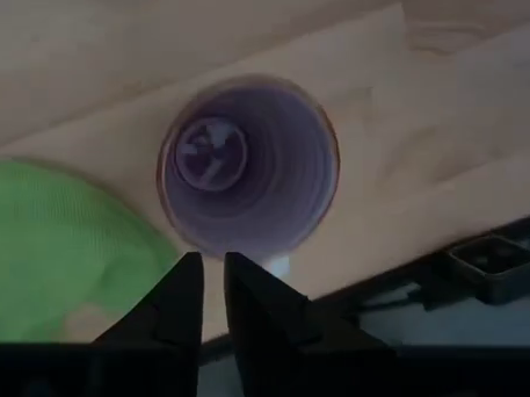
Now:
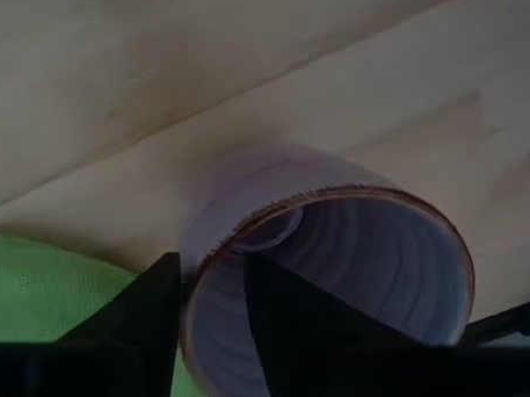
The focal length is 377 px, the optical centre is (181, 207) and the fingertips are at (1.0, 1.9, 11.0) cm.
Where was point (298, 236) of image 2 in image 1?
[245, 178]
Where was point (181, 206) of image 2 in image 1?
[154, 152]
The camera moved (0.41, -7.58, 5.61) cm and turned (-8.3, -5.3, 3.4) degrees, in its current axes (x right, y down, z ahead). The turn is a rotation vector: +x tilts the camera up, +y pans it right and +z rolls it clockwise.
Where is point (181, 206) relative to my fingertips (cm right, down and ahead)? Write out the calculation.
Match in image 1: (154, 152)
Lens distortion: small
Corrected for the turn = (154, 152) rotated by (8.3, 5.3, -3.4) degrees = (184, 96)
Shift in y = 96 - 206 = -110 px
Pixels from centre = 96 - 207 = -111 px
Depth = (focal length × move down - pixels from centre × move ahead) / shift = (377 × (-7.58) - (-111) × 5.61) / (-110) = (-2857.66 - (-622.71)) / (-110) = -2234.95 / (-110) = 20.3 cm
Right of the camera = (x - centre x) × depth / focal length = (181 - 181) × 20.3 / 377 = 0.0 cm
Down from the camera = (y - centre y) × depth / focal length = (206 - 207) × 20.3 / 377 = -0.1 cm
Offset = (right, down, depth) - fingertips = (0.0, -0.1, 20.3) - (1.0, 1.9, 11.0) = (-1.0, -2.0, 9.3) cm
Between the fingers? no
